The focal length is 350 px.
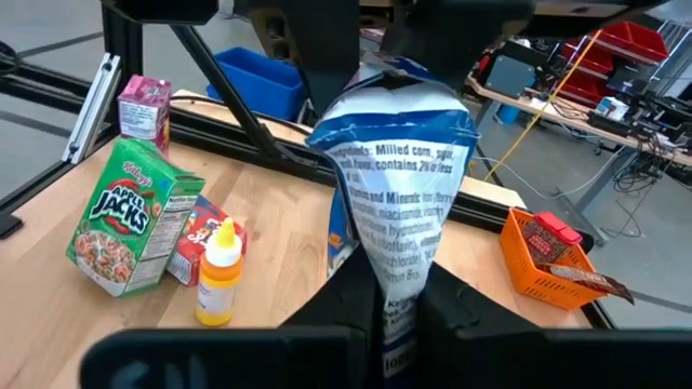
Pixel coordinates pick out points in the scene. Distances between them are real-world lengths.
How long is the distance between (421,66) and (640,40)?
207.22 inches

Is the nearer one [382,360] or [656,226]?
[382,360]

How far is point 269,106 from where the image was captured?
6.804ft

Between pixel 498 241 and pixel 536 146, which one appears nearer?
pixel 498 241

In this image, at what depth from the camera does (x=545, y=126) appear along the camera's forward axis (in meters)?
4.85

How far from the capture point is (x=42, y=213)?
363mm

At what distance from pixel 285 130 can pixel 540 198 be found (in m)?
2.84

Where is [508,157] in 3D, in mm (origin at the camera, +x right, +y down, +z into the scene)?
(1600, -393, 3467)

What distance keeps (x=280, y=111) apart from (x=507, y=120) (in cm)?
314.6

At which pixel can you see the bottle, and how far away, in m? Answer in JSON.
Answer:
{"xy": [220, 272], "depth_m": 0.280}

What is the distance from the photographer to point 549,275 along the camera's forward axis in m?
0.47

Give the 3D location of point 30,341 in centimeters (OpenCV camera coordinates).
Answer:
(-24.5, 11.2, 26.8)

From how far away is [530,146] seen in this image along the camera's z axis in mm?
3968

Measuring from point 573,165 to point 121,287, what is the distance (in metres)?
4.47

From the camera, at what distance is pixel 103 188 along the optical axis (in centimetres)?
30.4

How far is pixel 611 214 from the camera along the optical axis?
3.08 metres

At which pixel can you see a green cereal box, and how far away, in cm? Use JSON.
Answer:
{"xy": [132, 217], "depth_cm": 29.5}

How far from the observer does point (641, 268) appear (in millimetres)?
2497
